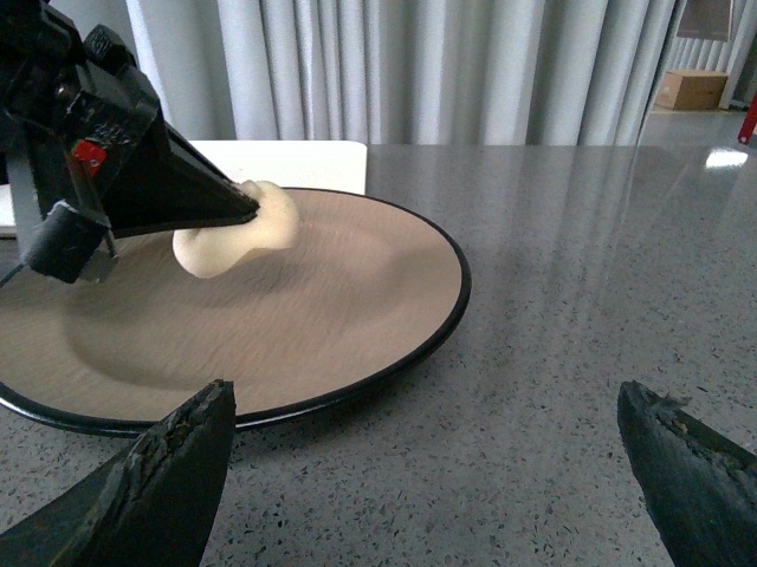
### Whether the cream-white bun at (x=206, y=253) is to the gripper's right.
no

### How far ahead of the fingertips is the cream-white bun, measured along the gripper's pointing direction? (in cm)
13.2 centimeters

